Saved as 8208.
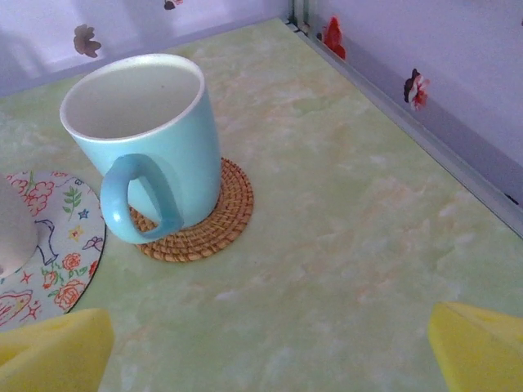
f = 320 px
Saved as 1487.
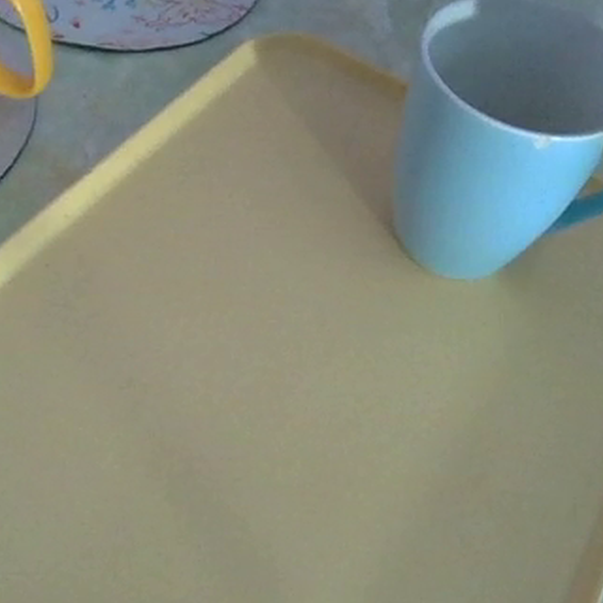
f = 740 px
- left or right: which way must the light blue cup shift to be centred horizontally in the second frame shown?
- left
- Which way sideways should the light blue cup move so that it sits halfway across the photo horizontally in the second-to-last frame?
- right
